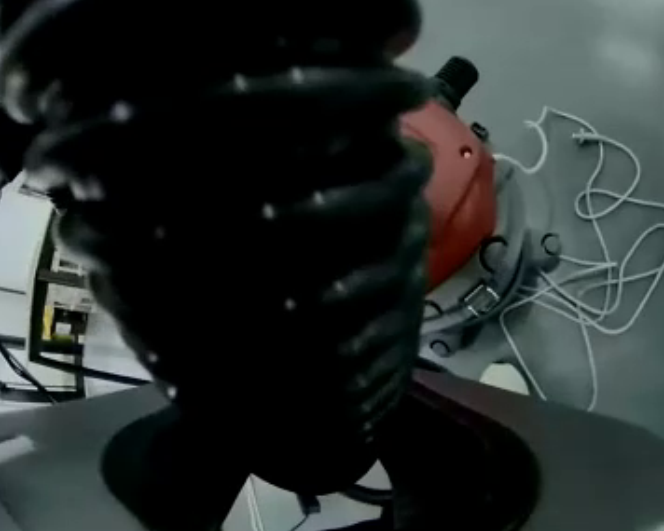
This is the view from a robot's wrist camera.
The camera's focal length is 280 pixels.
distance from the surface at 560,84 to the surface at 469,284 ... 67 centimeters
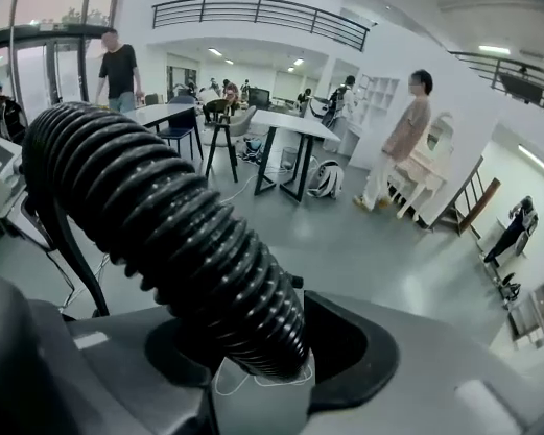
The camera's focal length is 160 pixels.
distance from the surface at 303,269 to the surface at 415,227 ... 193 centimeters
